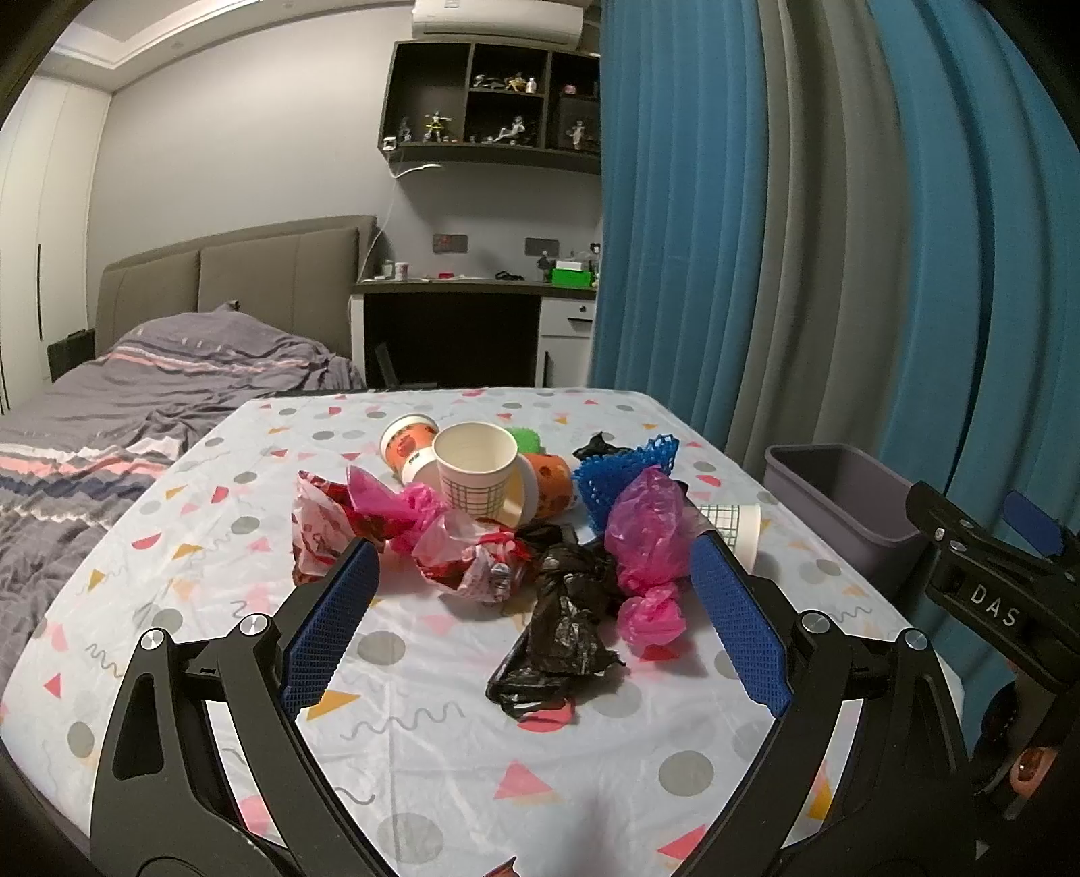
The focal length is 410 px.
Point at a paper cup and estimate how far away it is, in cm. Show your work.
Position in the image: (474, 455)
Edge pixels: (434, 454), (509, 479)
Span in the image = √((509 − 434)² + (479 − 454)²) = 79 px
Actual span ≈ 6.4 cm
Distance = focal length × actual span ÷ span in the image = 410 × 6.4 ÷ 79 = 33.2 cm
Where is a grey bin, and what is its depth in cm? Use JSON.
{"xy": [849, 498], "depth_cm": 51.0}
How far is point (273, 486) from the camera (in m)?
0.387
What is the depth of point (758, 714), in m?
0.185
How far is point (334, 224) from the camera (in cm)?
159.6
